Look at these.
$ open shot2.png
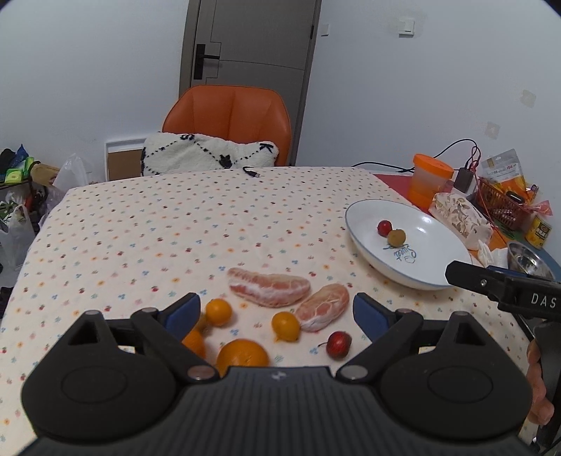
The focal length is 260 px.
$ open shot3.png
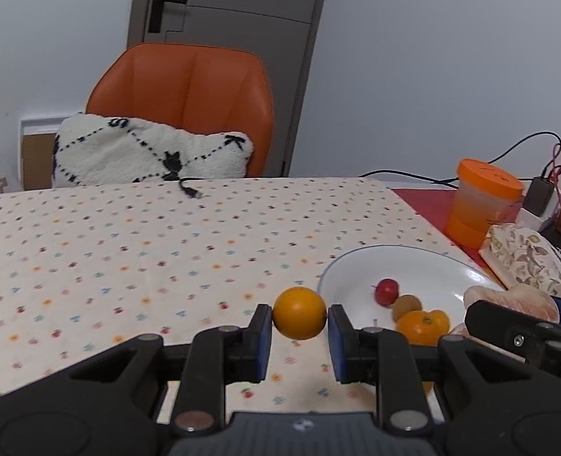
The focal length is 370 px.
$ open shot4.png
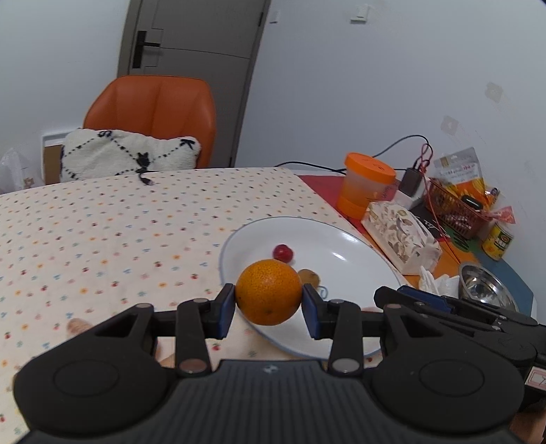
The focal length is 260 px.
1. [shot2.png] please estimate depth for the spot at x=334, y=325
9.6 in
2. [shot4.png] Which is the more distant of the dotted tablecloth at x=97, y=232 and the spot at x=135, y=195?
the spot at x=135, y=195
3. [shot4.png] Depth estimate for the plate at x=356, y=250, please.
13.0 in
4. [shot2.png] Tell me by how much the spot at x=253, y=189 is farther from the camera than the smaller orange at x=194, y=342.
11.6 in
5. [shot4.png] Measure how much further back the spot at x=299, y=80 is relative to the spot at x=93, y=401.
46.2 in
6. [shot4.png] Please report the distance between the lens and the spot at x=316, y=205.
18.7 in
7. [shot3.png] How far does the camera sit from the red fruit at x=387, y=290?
12.2 in
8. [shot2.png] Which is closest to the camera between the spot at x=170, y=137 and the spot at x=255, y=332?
the spot at x=255, y=332
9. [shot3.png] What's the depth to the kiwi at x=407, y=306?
11.4 in
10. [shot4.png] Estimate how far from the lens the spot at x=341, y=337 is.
3.0 in
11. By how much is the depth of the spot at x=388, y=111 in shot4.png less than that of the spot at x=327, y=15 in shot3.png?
26.8 in
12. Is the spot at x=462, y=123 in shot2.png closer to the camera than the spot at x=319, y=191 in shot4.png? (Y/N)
N
